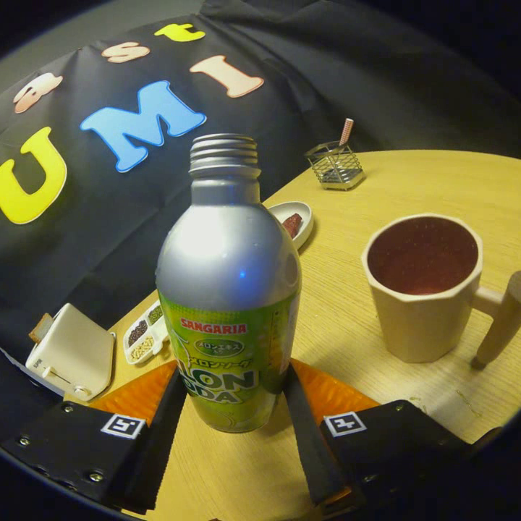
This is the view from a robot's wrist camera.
If the white toaster were pushed toward the right edge of the photo, would it get horizontally farther from the silver bottle at [229, 275]?
Answer: no
Moving sideways at a steady speed, the beige cup would exit the picture slowest by heading which way, left or right?
Answer: left
To approach the white toaster from the side facing the beige cup, do I come in from the right or left, in the camera view?
Answer: right
